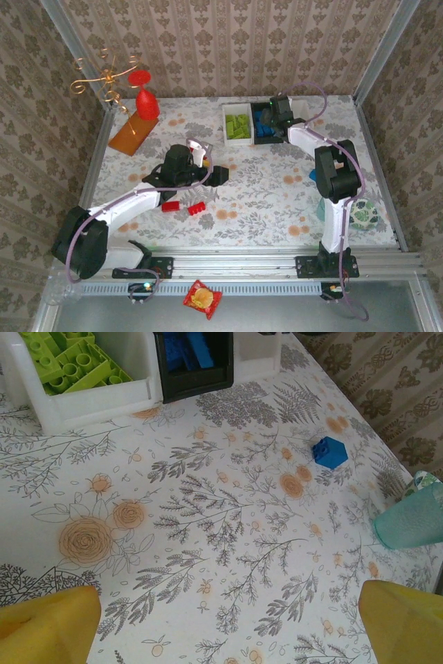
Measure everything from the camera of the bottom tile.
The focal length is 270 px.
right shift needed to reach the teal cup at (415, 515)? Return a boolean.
True
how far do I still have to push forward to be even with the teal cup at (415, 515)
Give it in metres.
0.240
